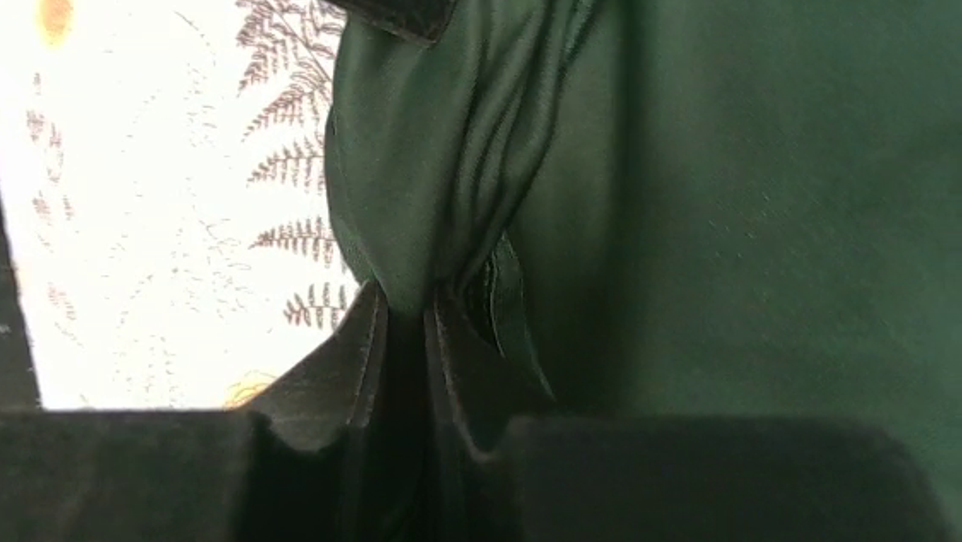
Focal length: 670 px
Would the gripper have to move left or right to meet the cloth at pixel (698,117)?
right
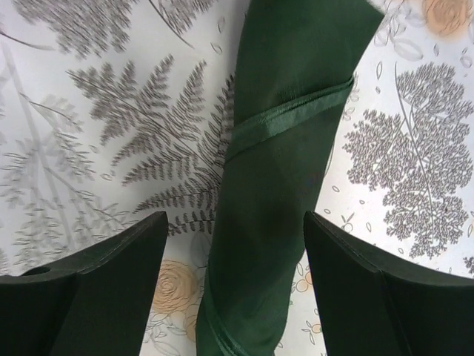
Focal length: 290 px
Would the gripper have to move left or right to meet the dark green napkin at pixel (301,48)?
right
